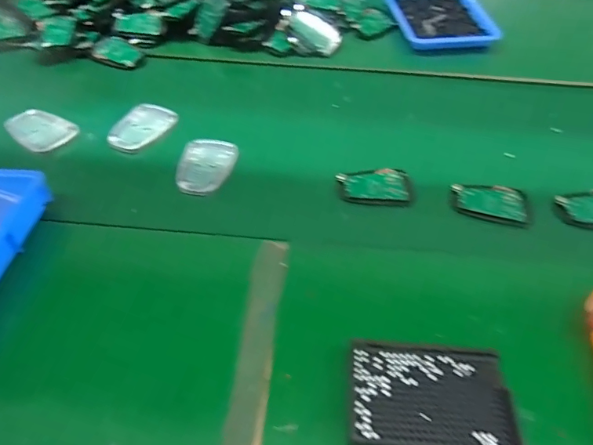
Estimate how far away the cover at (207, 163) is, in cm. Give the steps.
Edge pixels: (176, 167), (233, 167)
Actual size ~ 7.8 cm
Size in the image = 233 - 176 = 57 px
Focal length ~ 440 px
Depth = focal length * actual size / size in the image = 440 * 7.8 / 57 = 60.2 cm
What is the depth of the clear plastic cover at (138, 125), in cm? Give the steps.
Edge pixels: (114, 148), (165, 108)
Actual size ~ 9.7 cm
Size in the image = sqrt((165 - 114)**2 + (148 - 108)**2) = 65 px
Depth = focal length * actual size / size in the image = 440 * 9.7 / 65 = 65.7 cm
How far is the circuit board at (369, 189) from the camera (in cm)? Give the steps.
Edge pixels: (337, 183), (411, 185)
Actual size ~ 9.9 cm
Size in the image = sqrt((411 - 337)**2 + (185 - 183)**2) = 74 px
Depth = focal length * actual size / size in the image = 440 * 9.9 / 74 = 58.9 cm
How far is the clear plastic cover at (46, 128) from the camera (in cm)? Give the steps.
Edge pixels: (7, 119), (68, 142)
Actual size ~ 9.6 cm
Size in the image = sqrt((68 - 7)**2 + (142 - 119)**2) = 65 px
Depth = focal length * actual size / size in the image = 440 * 9.6 / 65 = 65.0 cm
